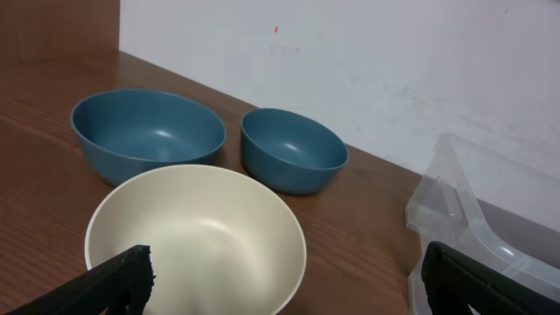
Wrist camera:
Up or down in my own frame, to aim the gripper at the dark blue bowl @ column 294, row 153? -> down
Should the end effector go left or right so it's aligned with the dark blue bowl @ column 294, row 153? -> right
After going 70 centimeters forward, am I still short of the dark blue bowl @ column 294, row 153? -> no
